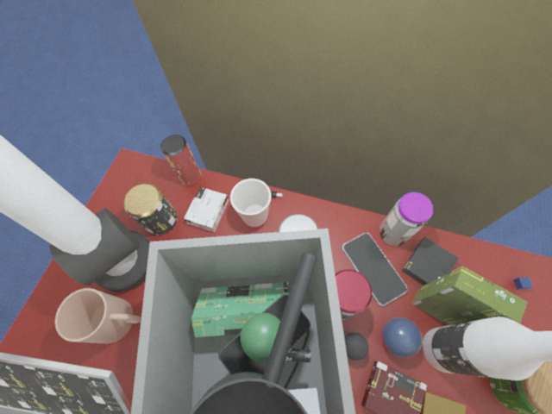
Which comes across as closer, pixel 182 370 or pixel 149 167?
pixel 182 370

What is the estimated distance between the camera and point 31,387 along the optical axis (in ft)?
1.559

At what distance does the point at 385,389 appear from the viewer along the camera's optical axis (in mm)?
531

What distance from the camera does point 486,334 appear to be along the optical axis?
409 mm

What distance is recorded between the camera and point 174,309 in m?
0.502

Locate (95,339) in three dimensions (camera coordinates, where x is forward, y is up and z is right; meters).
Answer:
(0.537, -0.227, -0.310)

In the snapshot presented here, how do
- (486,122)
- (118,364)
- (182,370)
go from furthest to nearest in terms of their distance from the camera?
(486,122)
(118,364)
(182,370)

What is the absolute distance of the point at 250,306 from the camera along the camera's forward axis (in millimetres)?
547

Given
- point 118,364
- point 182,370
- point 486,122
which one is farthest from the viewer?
point 486,122

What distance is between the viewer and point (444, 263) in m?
0.623

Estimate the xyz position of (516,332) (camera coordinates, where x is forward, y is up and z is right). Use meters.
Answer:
(0.381, -0.153, 0.292)

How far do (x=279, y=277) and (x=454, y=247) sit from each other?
0.374 meters

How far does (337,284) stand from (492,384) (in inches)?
12.73

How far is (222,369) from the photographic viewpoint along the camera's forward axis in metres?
0.575

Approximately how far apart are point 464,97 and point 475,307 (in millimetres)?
464

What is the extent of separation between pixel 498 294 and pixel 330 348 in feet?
0.840

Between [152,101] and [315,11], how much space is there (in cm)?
140.9

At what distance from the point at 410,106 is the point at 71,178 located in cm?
158.2

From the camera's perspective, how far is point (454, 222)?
1.157 m

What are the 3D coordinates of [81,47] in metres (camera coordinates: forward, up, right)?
(1.993, 1.020, -1.240)

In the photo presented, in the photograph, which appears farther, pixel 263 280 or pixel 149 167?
pixel 149 167

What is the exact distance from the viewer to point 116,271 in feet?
1.979
